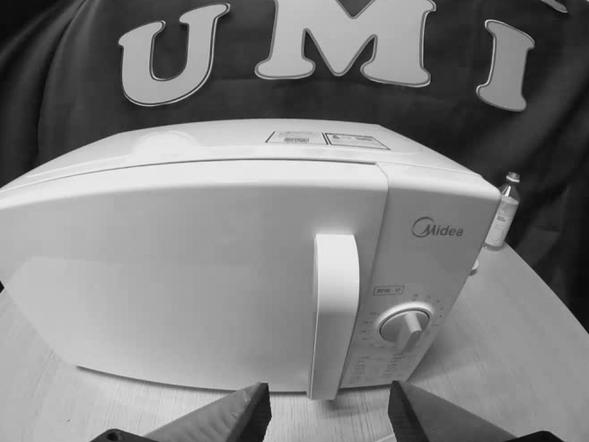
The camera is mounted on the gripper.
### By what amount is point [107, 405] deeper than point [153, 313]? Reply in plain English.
Estimated 3 centimetres.

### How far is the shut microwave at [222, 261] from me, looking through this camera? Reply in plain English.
Around 15 centimetres.

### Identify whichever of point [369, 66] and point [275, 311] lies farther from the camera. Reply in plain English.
Point [369, 66] is the more distant one.

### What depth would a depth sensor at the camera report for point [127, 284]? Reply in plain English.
About 16 centimetres.

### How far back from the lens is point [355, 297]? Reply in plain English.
About 12 centimetres.

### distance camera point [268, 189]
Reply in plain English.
Around 13 centimetres.

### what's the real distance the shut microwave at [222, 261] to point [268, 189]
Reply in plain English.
I'd say 5 centimetres.

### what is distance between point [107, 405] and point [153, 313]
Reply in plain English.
About 19 centimetres, straight-line.

